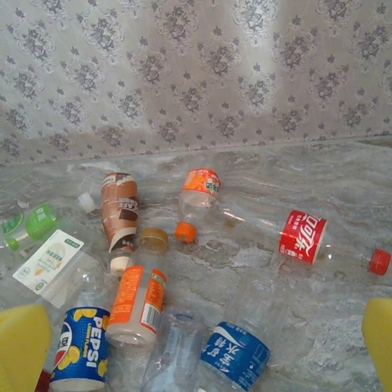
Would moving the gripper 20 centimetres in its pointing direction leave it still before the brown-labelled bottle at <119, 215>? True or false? True.
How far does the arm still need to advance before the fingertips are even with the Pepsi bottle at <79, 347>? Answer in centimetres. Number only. 17.3
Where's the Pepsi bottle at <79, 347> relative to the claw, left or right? left
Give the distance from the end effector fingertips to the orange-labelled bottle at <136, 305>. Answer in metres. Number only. 0.297
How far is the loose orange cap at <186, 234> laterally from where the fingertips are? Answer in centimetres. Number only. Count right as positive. -2.4
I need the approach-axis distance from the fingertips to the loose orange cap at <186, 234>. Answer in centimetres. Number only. 32.6
